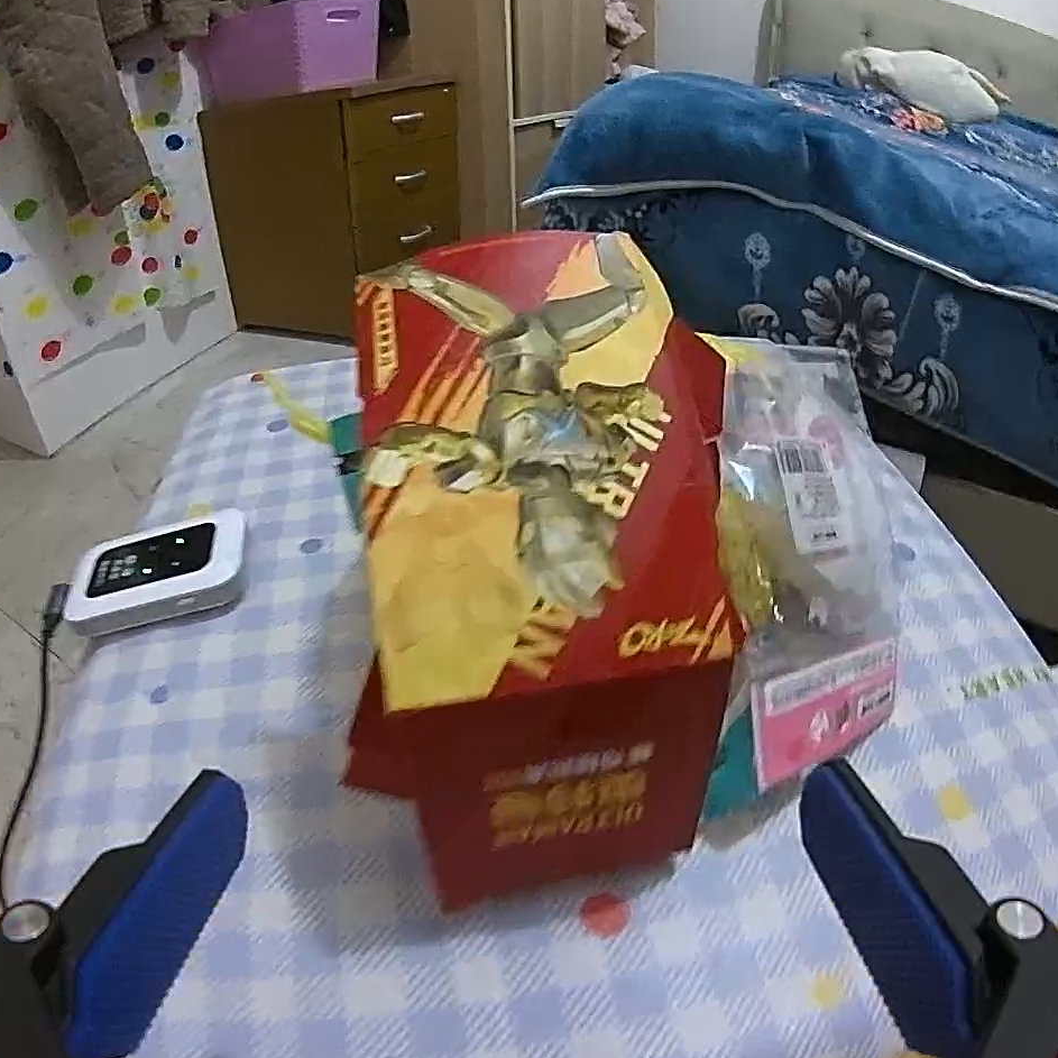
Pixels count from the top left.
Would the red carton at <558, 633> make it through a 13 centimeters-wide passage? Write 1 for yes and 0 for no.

1

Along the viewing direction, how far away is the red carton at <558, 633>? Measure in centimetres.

~15.2 centimeters

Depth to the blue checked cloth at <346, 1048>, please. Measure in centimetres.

~16.5 centimeters

